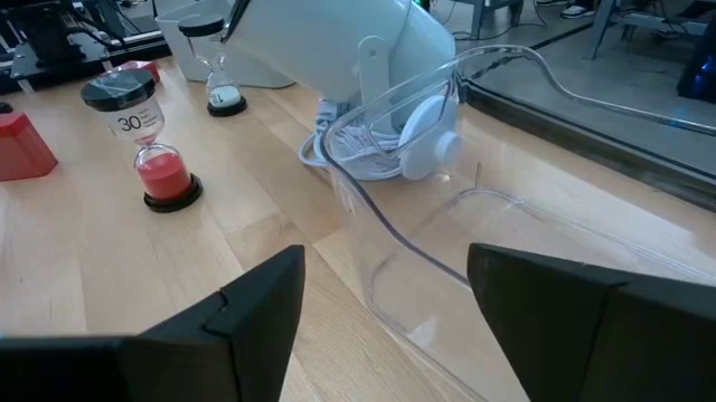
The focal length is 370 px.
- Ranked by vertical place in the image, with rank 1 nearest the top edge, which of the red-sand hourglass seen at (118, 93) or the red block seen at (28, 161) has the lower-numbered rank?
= the red-sand hourglass
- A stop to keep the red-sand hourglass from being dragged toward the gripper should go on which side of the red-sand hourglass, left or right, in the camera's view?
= right
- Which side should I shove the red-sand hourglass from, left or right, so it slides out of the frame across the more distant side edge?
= left
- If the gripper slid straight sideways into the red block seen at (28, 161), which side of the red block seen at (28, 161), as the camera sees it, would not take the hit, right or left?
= left
